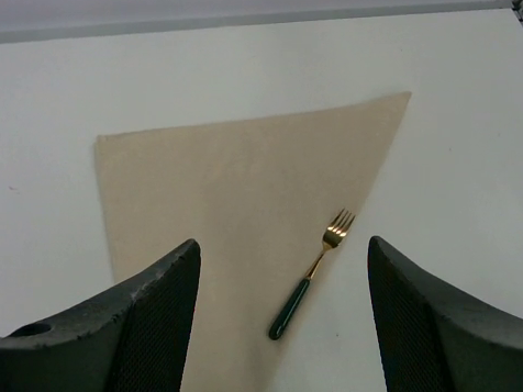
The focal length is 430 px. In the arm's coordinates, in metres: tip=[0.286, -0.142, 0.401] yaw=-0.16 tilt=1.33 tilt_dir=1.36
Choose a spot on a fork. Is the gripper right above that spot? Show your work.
Fork: at (309, 279)
Where the gripper would land: (216, 342)
Gap right in the picture ~ 0.113 m
Gap up in the picture ~ 0.078 m
Picture right, in the arm's axes = (cos(yaw), sin(yaw)) = (cos(-0.16), sin(-0.16)) = (0.987, -0.159)
Picture up, in the arm's axes = (-sin(yaw), cos(yaw)) = (0.159, 0.987)
Move = gap right * picture right + gap up * picture up = 0.113 * (0.987, -0.159) + 0.078 * (0.159, 0.987) = (0.124, 0.059) m
Target = tip + move = (0.286, -0.142) + (0.124, 0.059) = (0.410, -0.083) m
Length of the move = sqrt(0.124**2 + 0.059**2) = 0.137 m
Lined up (within 0.02 m)? 0.137 >= 0.02, so no
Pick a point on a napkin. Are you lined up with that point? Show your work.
Napkin: at (235, 181)
Where the gripper would land: (216, 342)
Gap right in the picture ~ 0.013 m
Gap up in the picture ~ 0.208 m
Picture right, in the arm's axes = (cos(yaw), sin(yaw)) = (cos(-0.16), sin(-0.16)) = (0.987, -0.159)
Picture up, in the arm's axes = (-sin(yaw), cos(yaw)) = (0.159, 0.987)
Move = gap right * picture right + gap up * picture up = 0.013 * (0.987, -0.159) + 0.208 * (0.159, 0.987) = (0.046, 0.203) m
Target = tip + move = (0.286, -0.142) + (0.046, 0.203) = (0.332, 0.061) m
Length of the move = sqrt(0.046**2 + 0.203**2) = 0.208 m
Lined up (within 0.02 m)? 0.208 >= 0.02, so no
